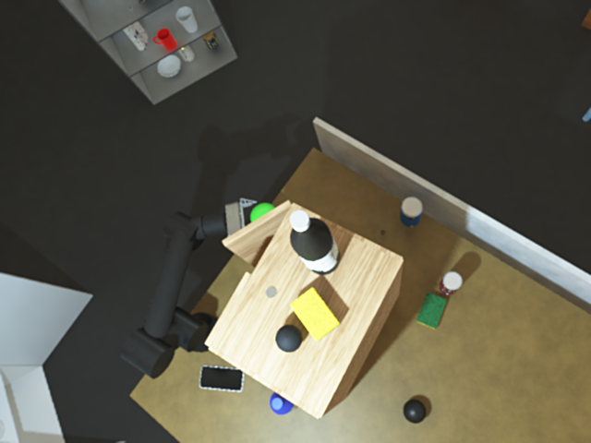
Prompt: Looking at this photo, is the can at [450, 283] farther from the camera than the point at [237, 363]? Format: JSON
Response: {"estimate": true}

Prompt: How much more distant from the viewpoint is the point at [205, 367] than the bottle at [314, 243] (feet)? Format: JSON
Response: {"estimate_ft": 2.5}

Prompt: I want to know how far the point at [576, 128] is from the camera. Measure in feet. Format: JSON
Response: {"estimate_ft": 7.7}

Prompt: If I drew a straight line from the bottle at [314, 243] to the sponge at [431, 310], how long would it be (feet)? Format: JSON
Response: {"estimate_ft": 2.6}

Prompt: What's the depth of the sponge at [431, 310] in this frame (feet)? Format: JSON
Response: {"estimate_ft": 5.0}

